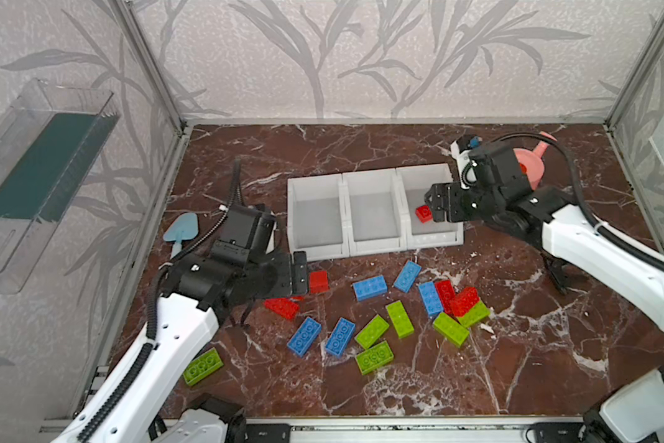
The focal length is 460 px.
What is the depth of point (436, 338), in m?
0.867
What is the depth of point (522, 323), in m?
0.890
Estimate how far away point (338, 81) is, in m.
1.182
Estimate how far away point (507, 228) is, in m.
0.632
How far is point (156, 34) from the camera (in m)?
1.063
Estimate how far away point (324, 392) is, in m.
0.810
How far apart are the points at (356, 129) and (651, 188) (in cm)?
75.1
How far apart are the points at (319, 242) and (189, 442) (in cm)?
45.1
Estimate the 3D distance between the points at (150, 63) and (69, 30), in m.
0.236
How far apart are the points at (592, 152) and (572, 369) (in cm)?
55.4
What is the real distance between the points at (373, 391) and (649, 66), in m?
0.957
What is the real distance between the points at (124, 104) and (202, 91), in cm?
20.7
